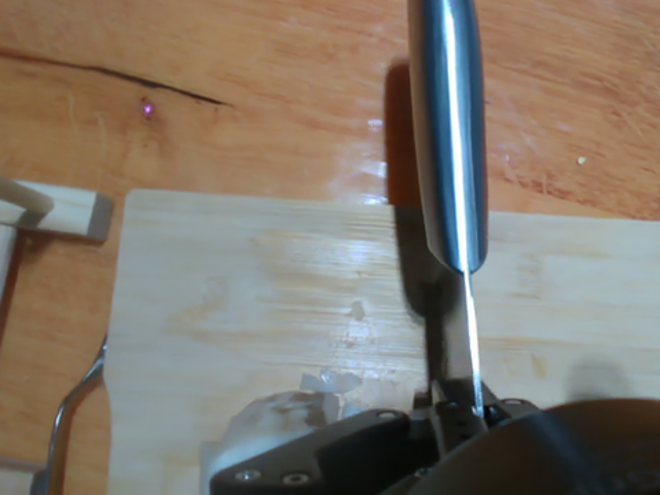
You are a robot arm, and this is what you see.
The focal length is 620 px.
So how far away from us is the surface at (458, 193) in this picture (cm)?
17.3
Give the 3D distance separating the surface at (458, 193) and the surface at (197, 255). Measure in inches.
5.3
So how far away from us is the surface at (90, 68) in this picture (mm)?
302
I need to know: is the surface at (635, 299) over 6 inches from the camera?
Yes
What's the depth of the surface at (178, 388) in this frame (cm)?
26.1
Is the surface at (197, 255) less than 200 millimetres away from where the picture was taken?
No
